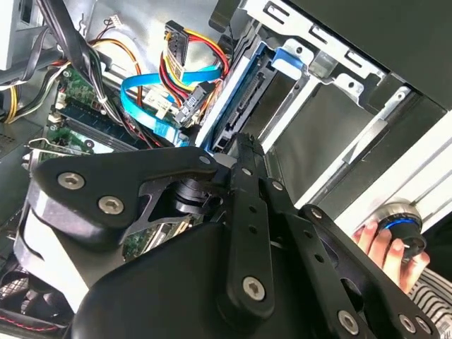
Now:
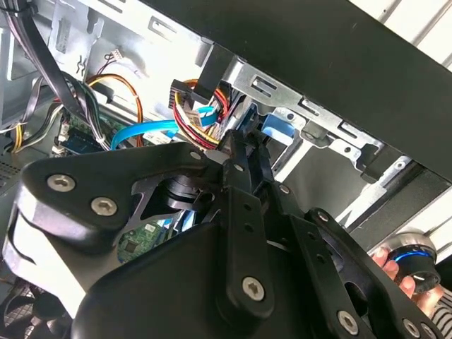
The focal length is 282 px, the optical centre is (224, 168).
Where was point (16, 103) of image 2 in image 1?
[16, 60]
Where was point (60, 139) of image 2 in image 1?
[57, 107]
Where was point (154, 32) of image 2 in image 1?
out of view
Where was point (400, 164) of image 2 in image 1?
[400, 95]
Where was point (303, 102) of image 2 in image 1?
[313, 30]
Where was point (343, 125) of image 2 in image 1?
[349, 54]
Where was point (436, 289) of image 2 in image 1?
[421, 256]
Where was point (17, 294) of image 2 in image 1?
[10, 270]
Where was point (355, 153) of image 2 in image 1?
[358, 88]
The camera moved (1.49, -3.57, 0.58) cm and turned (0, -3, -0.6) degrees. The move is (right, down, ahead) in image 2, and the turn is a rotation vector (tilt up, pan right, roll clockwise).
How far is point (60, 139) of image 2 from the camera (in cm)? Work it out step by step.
Same point in image 1: (57, 107)
Lens distortion: small
Without the rotation = (57, 107) rotated by (0, 3, 0.6) degrees = (77, 107)
Shift in y = 107 - 139 = -32 px
Pixels from centre = 107 - 168 = -61 px
Depth = (focal length * move down - pixels from centre * move ahead) / shift = (282 * (-3.57) - (-61) * 0.58) / (-32) = (-1006.74 - (-35.38)) / (-32) = -971.36 / (-32) = 30.4 cm
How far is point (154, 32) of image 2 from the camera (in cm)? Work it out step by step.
Same point in image 1: out of view, so can't triangulate
Depth ≈ 11.3 cm
